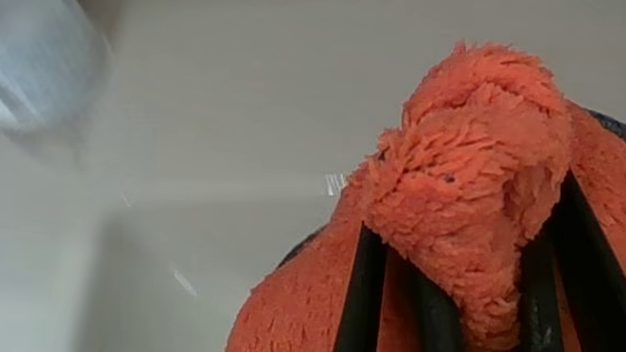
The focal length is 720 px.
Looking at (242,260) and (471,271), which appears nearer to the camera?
(471,271)

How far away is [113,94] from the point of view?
37.4 cm

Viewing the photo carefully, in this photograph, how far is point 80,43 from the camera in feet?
1.154

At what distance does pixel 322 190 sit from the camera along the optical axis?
31.9 cm

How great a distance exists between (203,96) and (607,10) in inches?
7.61

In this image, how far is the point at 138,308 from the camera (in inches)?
12.49

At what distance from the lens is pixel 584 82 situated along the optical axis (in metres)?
0.301

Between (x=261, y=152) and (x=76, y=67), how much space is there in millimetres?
100

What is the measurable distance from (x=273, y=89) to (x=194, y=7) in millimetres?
76

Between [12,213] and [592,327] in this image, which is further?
[12,213]

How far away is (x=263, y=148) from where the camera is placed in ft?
1.088

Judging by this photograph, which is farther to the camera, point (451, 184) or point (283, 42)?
point (283, 42)

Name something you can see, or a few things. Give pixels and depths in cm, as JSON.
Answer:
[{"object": "orange-red fluffy towel", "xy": [471, 159], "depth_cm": 8.9}]

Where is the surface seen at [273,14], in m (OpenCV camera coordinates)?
(-0.019, -0.081, 0.371)

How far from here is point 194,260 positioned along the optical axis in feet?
1.129

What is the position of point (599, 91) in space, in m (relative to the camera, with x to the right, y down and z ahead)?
(0.123, -0.036, 0.297)

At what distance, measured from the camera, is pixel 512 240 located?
9.3 centimetres
